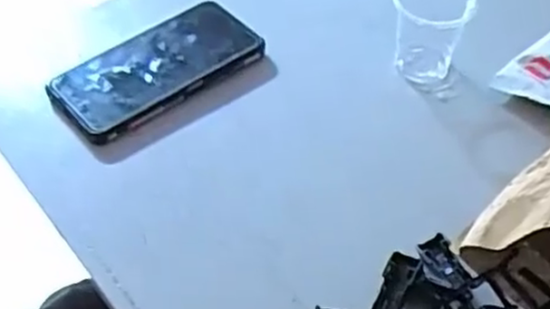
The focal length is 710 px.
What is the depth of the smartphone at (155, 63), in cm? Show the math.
Opposite edges: (66, 118), (245, 24)
Actual span across the view ≈ 16.3 cm
Span in pixels = √((245 - 66)² + (118 - 24)²) = 202 px
Distance = focal length · actual span / span in pixels = 710 · 16.3 / 202 = 57.3 cm
